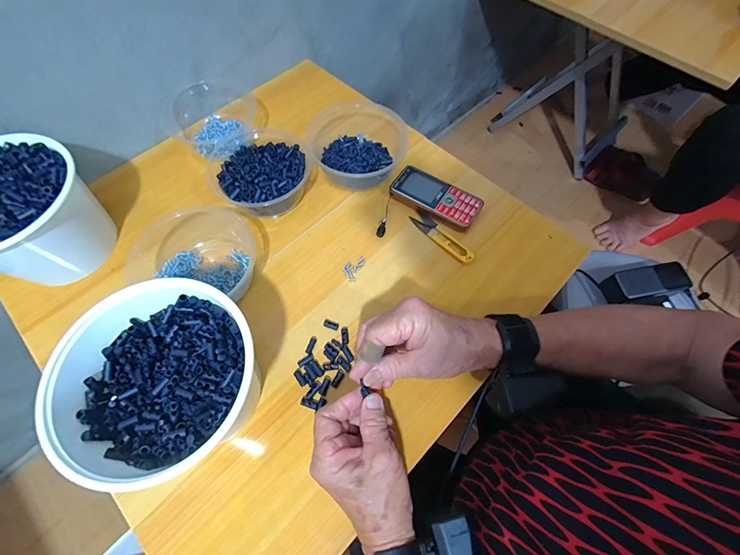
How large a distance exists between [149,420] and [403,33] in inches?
35.45

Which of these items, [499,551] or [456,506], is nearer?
[499,551]

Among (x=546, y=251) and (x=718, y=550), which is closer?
(x=718, y=550)

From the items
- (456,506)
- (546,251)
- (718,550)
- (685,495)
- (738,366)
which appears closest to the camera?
(718,550)

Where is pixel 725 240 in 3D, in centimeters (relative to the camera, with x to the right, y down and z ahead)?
(104.0, -10.9, 100.3)

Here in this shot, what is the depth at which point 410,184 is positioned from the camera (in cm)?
49.9

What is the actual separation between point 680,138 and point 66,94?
5.907ft

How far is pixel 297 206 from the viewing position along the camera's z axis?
506 mm

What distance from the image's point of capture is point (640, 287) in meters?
0.61

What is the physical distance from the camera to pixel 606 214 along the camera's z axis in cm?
112.0

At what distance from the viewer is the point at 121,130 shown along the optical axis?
50.5 centimetres

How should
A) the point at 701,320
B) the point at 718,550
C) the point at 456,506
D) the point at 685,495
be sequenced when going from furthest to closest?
the point at 456,506, the point at 701,320, the point at 685,495, the point at 718,550

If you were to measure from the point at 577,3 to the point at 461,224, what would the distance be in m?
0.84

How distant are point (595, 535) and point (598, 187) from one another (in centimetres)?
120.2

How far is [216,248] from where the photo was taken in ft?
1.53

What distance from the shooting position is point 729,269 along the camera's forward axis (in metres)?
0.99

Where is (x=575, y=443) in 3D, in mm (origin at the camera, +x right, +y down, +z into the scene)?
(187, 151, 312)

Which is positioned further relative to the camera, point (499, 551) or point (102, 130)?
point (102, 130)

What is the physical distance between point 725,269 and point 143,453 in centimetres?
141.5

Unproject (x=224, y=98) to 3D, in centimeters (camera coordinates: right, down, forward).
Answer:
(-24.8, -30.6, 58.4)

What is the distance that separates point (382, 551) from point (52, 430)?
0.28m

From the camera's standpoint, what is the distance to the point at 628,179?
113.1 cm

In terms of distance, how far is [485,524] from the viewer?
0.31 meters
